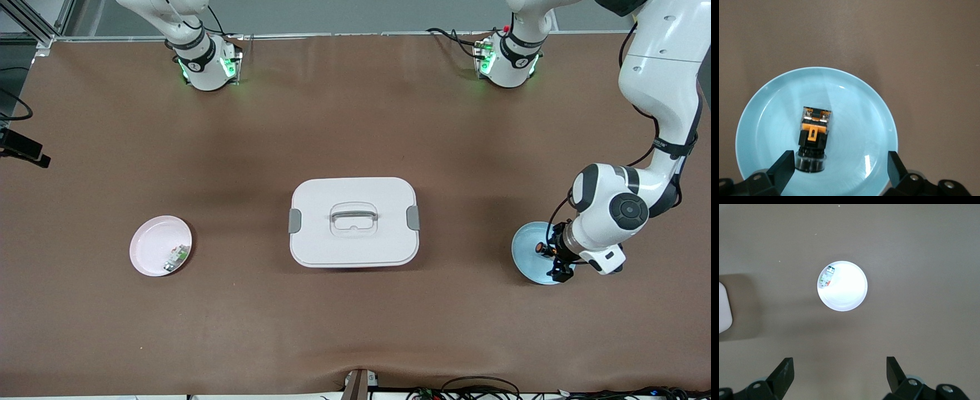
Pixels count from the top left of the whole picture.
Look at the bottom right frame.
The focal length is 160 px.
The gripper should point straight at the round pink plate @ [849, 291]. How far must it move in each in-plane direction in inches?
0.5 to the right; 1.9 up

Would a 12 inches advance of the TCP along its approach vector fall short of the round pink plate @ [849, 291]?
yes

